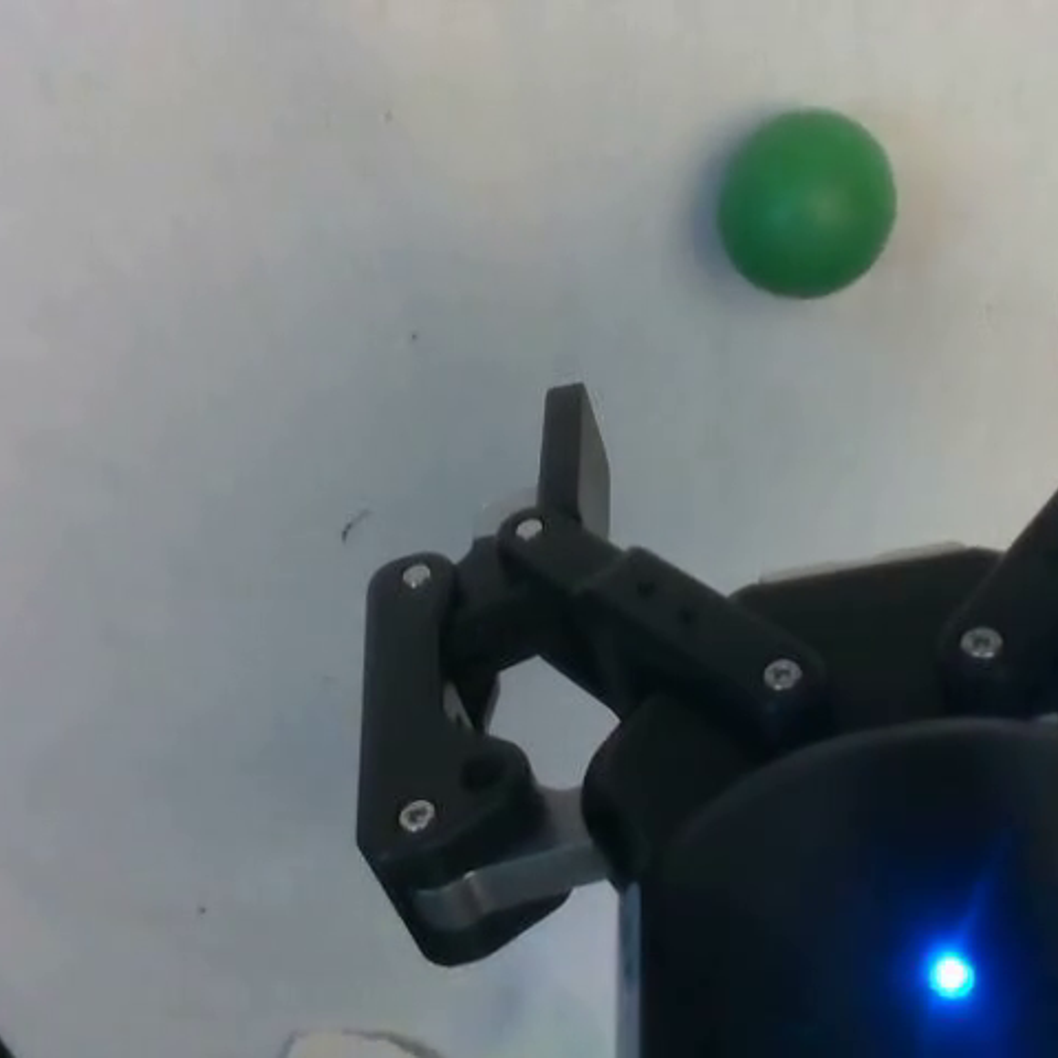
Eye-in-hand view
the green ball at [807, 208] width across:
4.0 centimeters
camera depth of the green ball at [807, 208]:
29.6 centimeters
